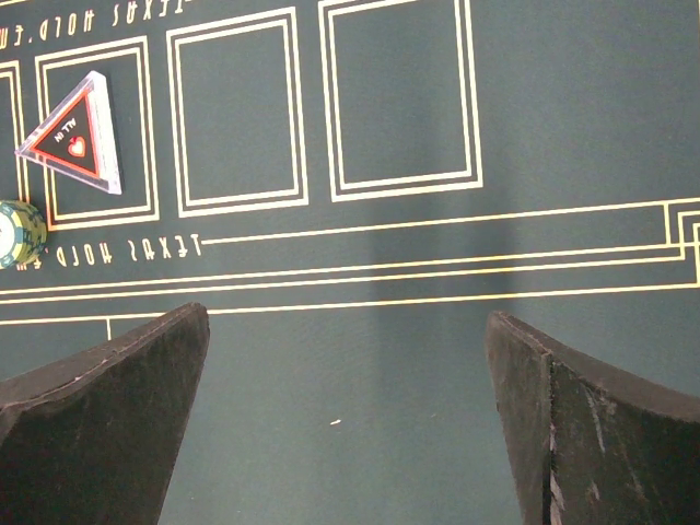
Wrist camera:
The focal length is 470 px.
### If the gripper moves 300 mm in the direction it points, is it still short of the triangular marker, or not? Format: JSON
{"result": false}

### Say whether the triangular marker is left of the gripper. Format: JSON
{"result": true}

